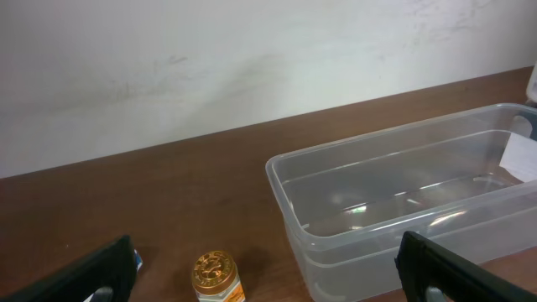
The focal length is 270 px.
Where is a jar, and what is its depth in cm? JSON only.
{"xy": [216, 285], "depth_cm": 22.7}
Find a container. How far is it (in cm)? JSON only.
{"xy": [433, 177], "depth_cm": 35.7}
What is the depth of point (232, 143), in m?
0.570
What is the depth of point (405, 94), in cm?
67.5
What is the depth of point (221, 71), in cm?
57.2
